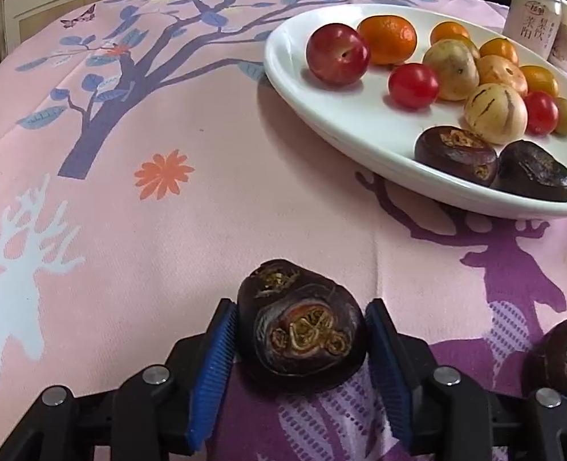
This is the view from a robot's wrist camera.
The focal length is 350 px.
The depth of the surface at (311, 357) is 9.9 cm.
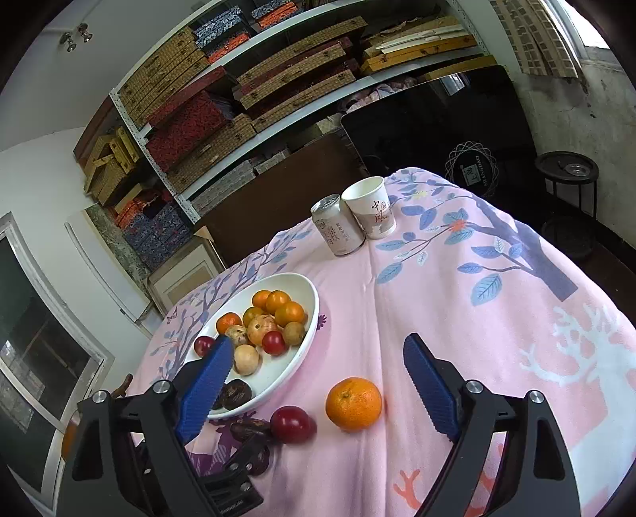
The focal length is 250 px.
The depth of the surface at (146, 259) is 139.4 cm.
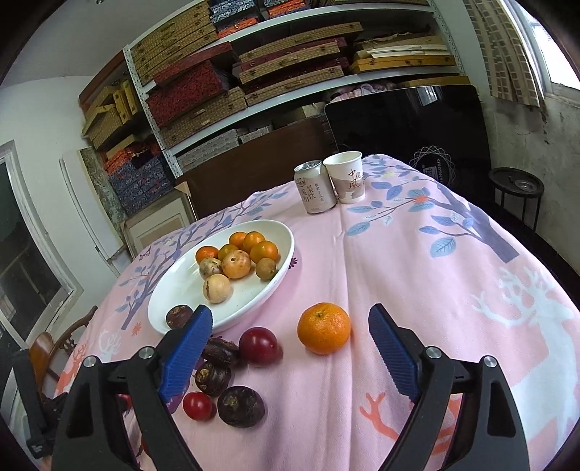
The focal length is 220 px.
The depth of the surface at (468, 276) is 17.1 cm.
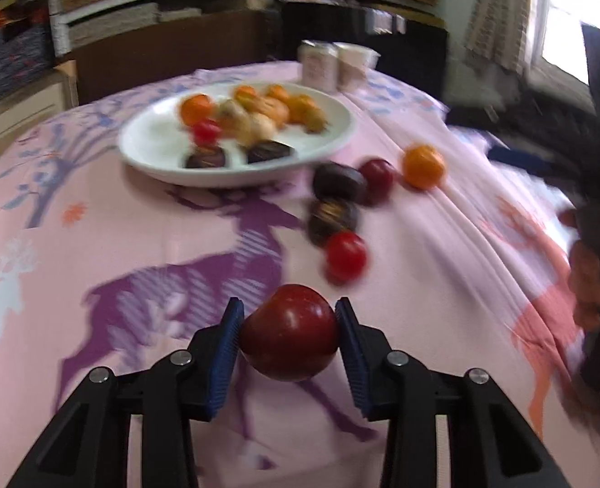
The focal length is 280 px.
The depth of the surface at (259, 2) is 87.4 cm.
